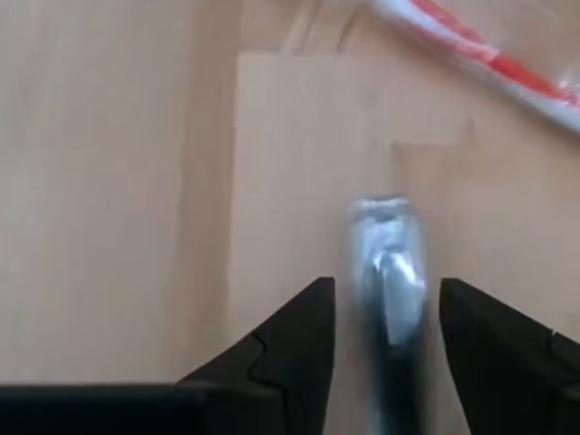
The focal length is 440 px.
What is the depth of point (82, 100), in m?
0.131
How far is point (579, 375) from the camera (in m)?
0.060
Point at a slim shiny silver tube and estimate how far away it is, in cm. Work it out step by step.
Pixel: (385, 296)
Endpoints: (358, 332), (424, 330)
Span in pixels = sqrt((424 - 358)^2 + (332 - 330)^2) = 66 px
True span: about 1.7 cm
Depth = focal length * true span / span in pixels = 440 * 1.7 / 66 = 11.3 cm
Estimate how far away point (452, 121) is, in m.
0.143
